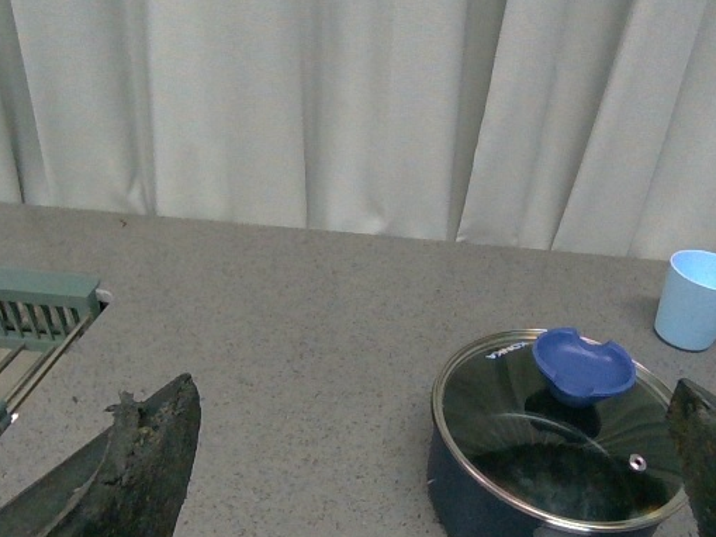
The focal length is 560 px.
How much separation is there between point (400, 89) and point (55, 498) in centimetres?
62.6

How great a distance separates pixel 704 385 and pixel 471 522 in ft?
1.064

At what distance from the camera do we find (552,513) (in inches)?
11.49

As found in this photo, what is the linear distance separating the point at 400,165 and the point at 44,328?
0.448m

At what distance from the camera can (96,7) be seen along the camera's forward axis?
0.644 meters

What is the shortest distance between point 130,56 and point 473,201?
444mm

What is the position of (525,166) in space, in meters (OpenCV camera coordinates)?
(0.202, -0.123, 0.676)

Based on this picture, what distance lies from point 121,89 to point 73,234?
0.189 meters

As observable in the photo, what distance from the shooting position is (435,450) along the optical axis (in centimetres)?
35.7

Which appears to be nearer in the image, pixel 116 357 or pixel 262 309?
pixel 116 357

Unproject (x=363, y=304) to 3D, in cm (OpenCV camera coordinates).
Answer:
(0.7, 3.9, 61.0)

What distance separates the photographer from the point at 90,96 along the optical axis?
69.0cm

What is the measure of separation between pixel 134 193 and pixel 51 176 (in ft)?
0.342

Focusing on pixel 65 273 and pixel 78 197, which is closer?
pixel 65 273

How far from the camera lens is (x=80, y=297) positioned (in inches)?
23.65

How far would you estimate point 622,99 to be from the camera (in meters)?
0.611

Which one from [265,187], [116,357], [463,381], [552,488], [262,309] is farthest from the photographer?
[265,187]

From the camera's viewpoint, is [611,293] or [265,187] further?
[265,187]

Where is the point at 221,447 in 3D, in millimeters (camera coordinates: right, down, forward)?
(-105, 138, 429)

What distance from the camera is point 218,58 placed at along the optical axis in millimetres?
650

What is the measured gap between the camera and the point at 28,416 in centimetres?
45.9

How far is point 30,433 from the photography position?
0.443m

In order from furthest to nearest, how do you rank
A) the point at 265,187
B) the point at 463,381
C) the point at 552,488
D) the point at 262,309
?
the point at 265,187, the point at 262,309, the point at 463,381, the point at 552,488
